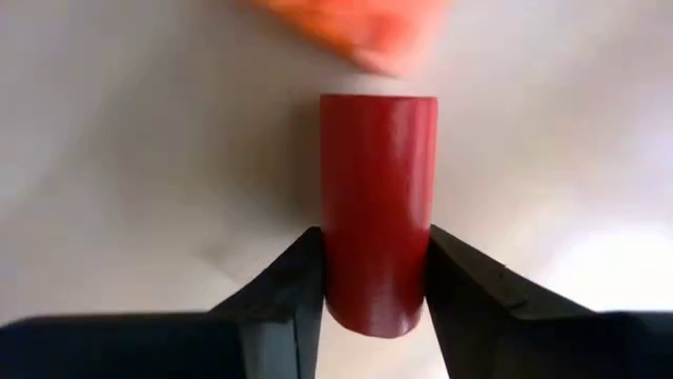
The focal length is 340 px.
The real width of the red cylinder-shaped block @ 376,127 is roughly 2.8 cm.
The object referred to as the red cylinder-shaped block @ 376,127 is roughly 6.1 cm long.
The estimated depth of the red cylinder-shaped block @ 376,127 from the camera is 7.7 cm.
